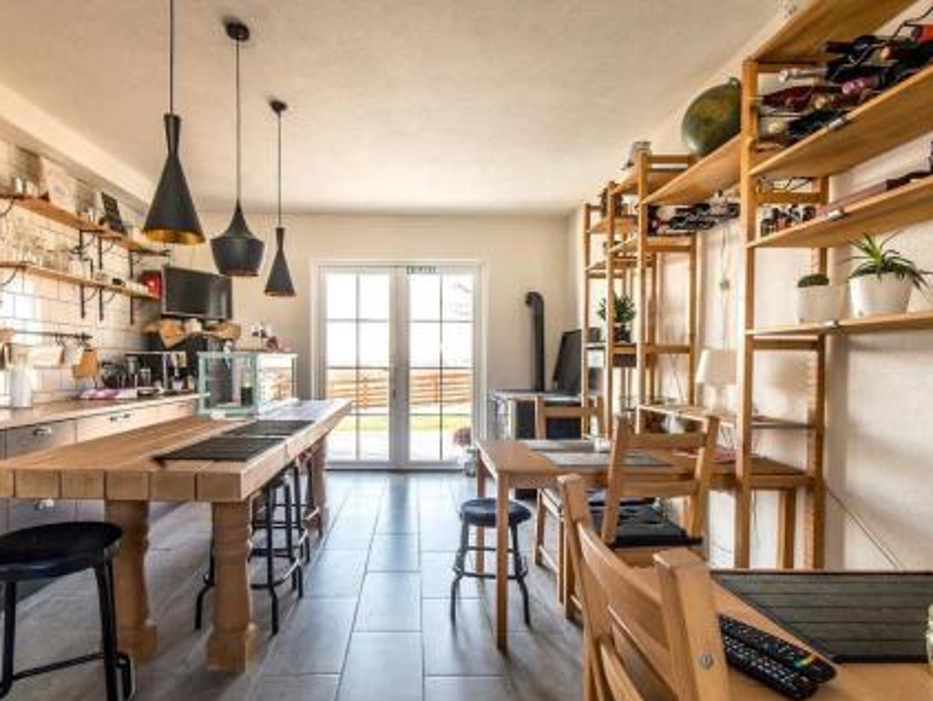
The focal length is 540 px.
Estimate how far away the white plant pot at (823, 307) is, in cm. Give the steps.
Edges: (795, 303), (844, 303)
Real span ≈ 16.7 cm
Apparent span = 844 − 795 = 49 px
Depth = focal length × real span ÷ apparent span = 540 × 16.7 ÷ 49 = 184.0 cm
